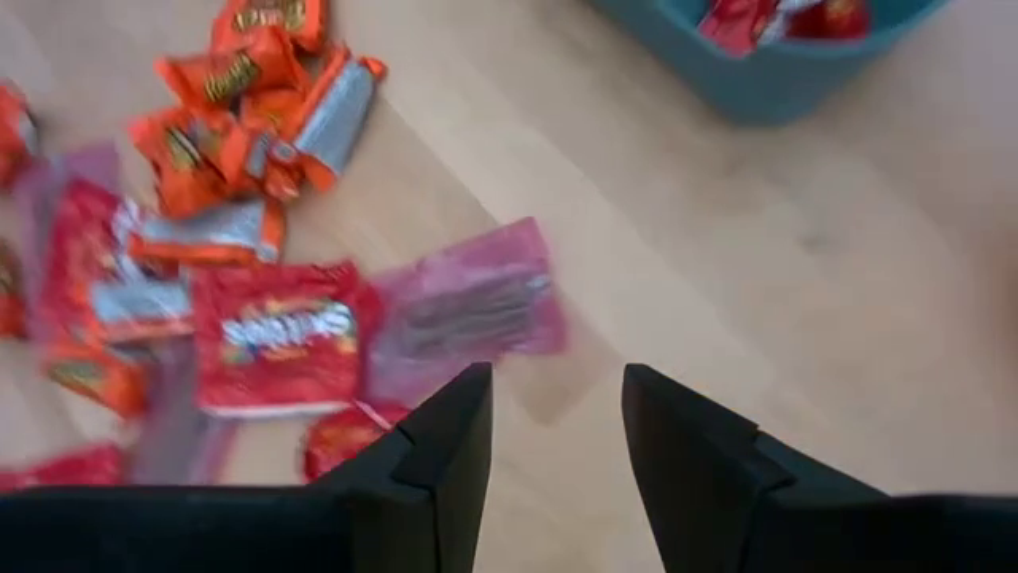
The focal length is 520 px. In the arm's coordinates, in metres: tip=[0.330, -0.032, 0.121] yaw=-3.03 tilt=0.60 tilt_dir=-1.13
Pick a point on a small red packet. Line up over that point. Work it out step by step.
Small red packet: pixel (288, 319)
Going straight down, the gripper lands at: (595, 386)
Offset right in the picture ≈ -0.144 m
Offset up in the picture ≈ 0.031 m
Picture right, in the arm's axes = (cos(yaw), sin(yaw)) = (cos(-3.03), sin(-3.03)) = (-0.994, -0.111)
Picture up, in the arm's axes = (-sin(yaw), cos(yaw)) = (0.111, -0.994)
Move = offset right × picture right + offset up × picture up = -0.144 × (-0.994, -0.111) + 0.031 × (0.111, -0.994) = (0.147, -0.015) m
Target = tip + move = (0.330, -0.032) + (0.147, -0.015) = (0.477, -0.047) m
Length of the move = √(0.147² + (-0.015)²) = 0.148 m
Lined up already (within 0.02 m)? 0.148 ≥ 0.02, so no
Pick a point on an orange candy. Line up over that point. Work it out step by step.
Orange candy: pixel (210, 78)
Going straight down, the gripper lands at: (595, 386)
Offset right in the picture ≈ -0.191 m
Offset up in the picture ≈ 0.156 m
Picture right, in the arm's axes = (cos(yaw), sin(yaw)) = (cos(-3.03), sin(-3.03)) = (-0.994, -0.111)
Picture up, in the arm's axes = (-sin(yaw), cos(yaw)) = (0.111, -0.994)
Move = offset right × picture right + offset up × picture up = -0.191 × (-0.994, -0.111) + 0.156 × (0.111, -0.994) = (0.207, -0.134) m
Target = tip + move = (0.330, -0.032) + (0.207, -0.134) = (0.537, -0.166) m
Length of the move = √(0.207² + (-0.134)²) = 0.247 m
Lined up already (within 0.02 m)? 0.247 ≥ 0.02, so no
